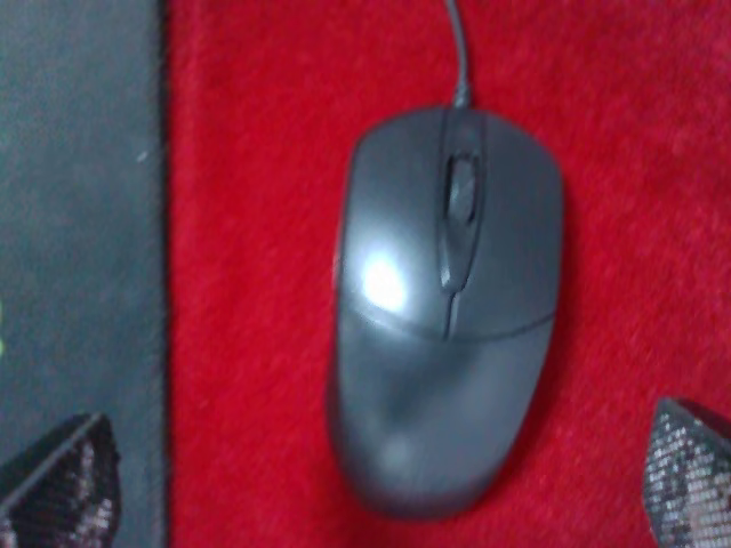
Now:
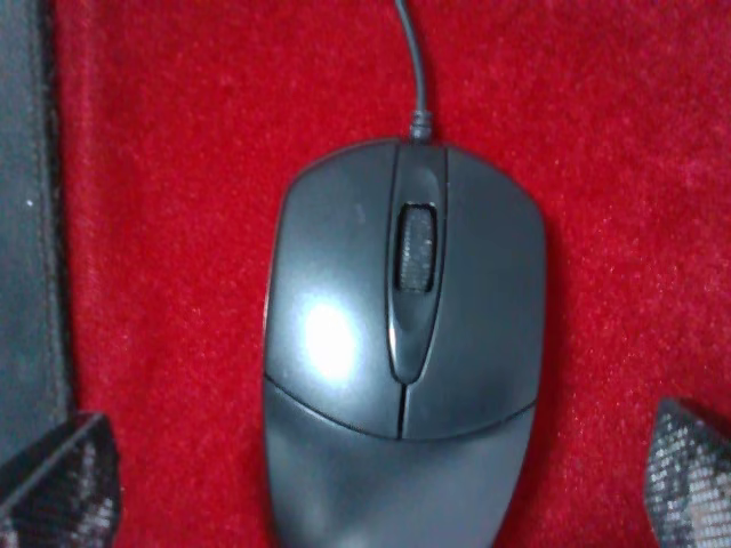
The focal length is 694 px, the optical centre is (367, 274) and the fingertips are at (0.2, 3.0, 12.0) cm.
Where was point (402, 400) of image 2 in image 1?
[449, 307]
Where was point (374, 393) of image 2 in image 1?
[427, 300]
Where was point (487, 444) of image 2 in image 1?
[515, 347]
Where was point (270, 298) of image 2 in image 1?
[343, 232]
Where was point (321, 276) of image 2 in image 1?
[385, 211]
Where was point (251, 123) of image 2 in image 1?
[324, 95]
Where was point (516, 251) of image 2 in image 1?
[540, 194]
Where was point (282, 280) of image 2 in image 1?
[354, 215]
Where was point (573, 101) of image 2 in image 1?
[584, 81]
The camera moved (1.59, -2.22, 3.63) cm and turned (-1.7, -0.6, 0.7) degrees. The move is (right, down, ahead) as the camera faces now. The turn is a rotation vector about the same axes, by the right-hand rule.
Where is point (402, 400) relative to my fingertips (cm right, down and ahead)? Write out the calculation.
Same point in image 1: (449, 307)
Lens distortion: small
Without the rotation = (449, 307) rotated by (1.7, 0.6, -0.7) degrees = (457, 285)
Parallax in y = 285 - 400 = -115 px
Pixels from centre = 285 - 274 = 11 px
Depth = (focal length * move down - pixels from centre * move ahead) / parallax = (694 * (-2.22) - 11 * 3.63) / (-115) = (-1540.68 - 39.93) / (-115) = -1580.61 / (-115) = 13.7 cm
Right of the camera = (x - centre x) * depth / focal length = (402 - 367) * 13.7 / 694 = 0.7 cm
Down from the camera = (y - centre y) * depth / focal length = (400 - 274) * 13.7 / 694 = 2.5 cm
From the fingertips = (right, down, depth) - fingertips = (0.7, 2.5, 13.7) - (0.2, 3.0, 12.0) = (0.5, -0.5, 1.7) cm
Would the fingertips close on that exact spot? no
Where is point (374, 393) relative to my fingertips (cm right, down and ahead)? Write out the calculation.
Same point in image 1: (427, 300)
Lens distortion: small
Without the rotation = (427, 300) rotated by (1.7, 0.6, -0.7) degrees = (434, 279)
Parallax in y = 279 - 393 = -114 px
Pixels from centre = 279 - 274 = 5 px
Depth = (focal length * move down - pixels from centre * move ahead) / parallax = (694 * (-2.22) - 5 * 3.63) / (-114) = (-1540.68 - 18.15) / (-114) = -1558.83 / (-114) = 13.7 cm
Right of the camera = (x - centre x) * depth / focal length = (374 - 367) * 13.7 / 694 = 0.1 cm
Down from the camera = (y - centre y) * depth / focal length = (393 - 274) * 13.7 / 694 = 2.3 cm
From the fingertips = (right, down, depth) - fingertips = (0.1, 2.3, 13.7) - (0.2, 3.0, 12.0) = (-0.1, -0.7, 1.7) cm
Would the fingertips close on that exact spot? no
